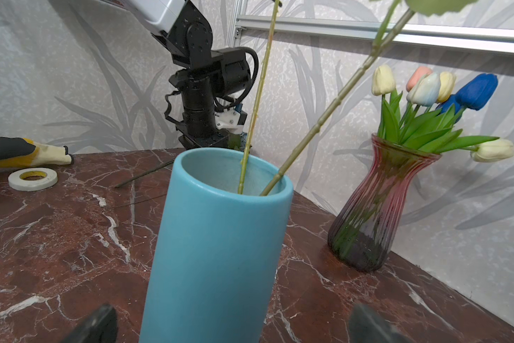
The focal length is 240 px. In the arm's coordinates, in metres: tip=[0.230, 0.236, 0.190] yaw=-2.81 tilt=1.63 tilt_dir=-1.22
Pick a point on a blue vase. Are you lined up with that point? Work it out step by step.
Blue vase: pixel (221, 229)
Going straight down, the gripper lands: below the image
Gap right in the image ~ -0.006 m
Gap up in the image ~ 0.029 m
Image right, in the arm's axes = (cos(yaw), sin(yaw)) = (cos(-2.81), sin(-2.81)) = (-0.946, -0.326)
Image up, in the arm's axes = (-sin(yaw), cos(yaw)) = (0.326, -0.946)
Move = gap right * image right + gap up * image up = -0.006 * (-0.946, -0.326) + 0.029 * (0.326, -0.946) = (0.015, -0.025) m
Target = tip + move = (0.230, 0.236) + (0.015, -0.025) = (0.245, 0.211) m
Distance to move = sqrt(0.015**2 + (-0.025)**2) = 0.029 m
Lined up (within 0.02 m)? 0.029 >= 0.02, so no
